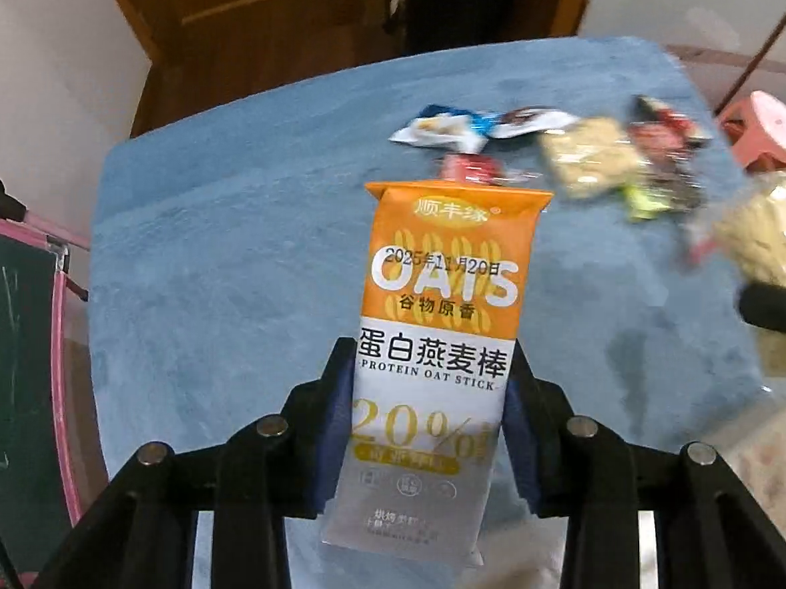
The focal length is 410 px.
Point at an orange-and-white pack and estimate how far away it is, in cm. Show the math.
Pixel: (450, 249)
Edges: (356, 359), (507, 378)
Span in pixels = √((507 − 356)² + (378 − 359)²) = 152 px
Physical span ≈ 3.8 cm
Distance = focal length × physical span ÷ span in pixels = 410 × 3.8 ÷ 152 = 10.2 cm
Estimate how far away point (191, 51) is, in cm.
124.5
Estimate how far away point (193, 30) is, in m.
1.163
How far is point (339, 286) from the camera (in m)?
0.293
